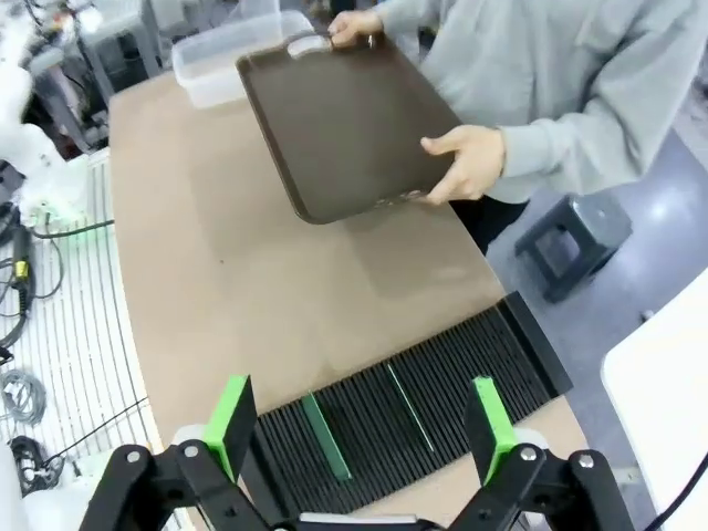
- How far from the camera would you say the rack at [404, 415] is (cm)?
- 52.6 cm
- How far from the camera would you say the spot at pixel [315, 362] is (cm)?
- 57.4 cm
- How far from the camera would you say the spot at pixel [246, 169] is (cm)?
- 72.3 cm
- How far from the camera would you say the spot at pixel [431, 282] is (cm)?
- 63.3 cm
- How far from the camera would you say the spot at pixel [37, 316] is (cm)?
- 71.8 cm
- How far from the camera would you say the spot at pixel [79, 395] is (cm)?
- 65.4 cm
